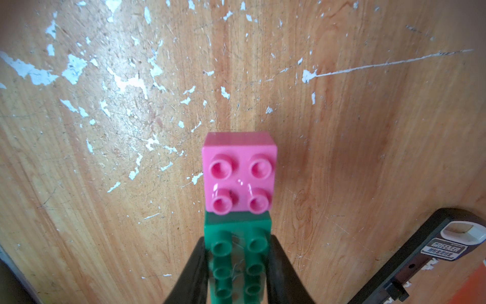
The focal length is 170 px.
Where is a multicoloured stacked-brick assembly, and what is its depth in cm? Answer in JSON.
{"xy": [238, 155], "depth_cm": 7.0}
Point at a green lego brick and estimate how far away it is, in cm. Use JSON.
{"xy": [237, 232], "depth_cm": 7.7}
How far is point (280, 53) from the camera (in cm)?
14.5
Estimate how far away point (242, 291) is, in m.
0.09
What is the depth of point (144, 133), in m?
0.16
